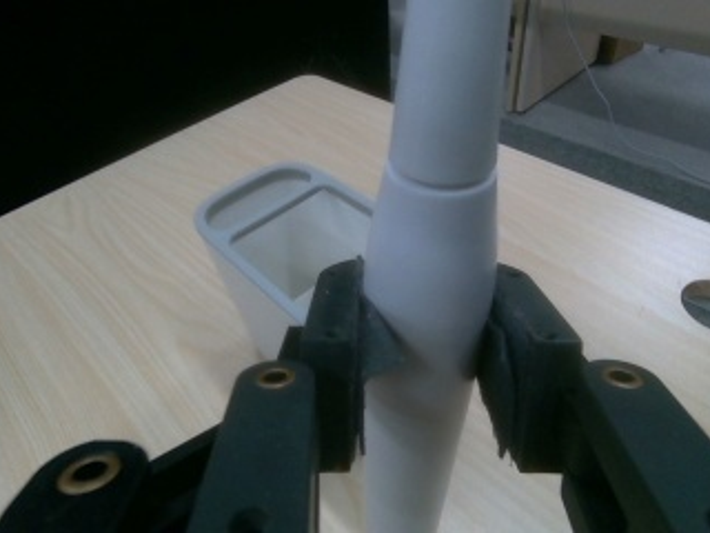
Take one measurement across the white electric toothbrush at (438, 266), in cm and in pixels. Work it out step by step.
True span ≈ 2.3 cm
Opposite edges: (364, 262), (493, 269)
Span in the image = sqrt((493 - 364)^2 + (269 - 262)^2) = 129 px
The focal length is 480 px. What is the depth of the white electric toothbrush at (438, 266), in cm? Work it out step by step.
Distance = focal length * true span / span in the image = 480 * 2.3 / 129 = 8.6 cm
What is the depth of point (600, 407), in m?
0.06
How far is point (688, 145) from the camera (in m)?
1.60
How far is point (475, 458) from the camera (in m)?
0.27
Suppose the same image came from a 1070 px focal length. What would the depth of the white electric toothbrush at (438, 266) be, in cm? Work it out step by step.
Distance = focal length * true span / span in the image = 1070 * 2.3 / 129 = 19.1 cm
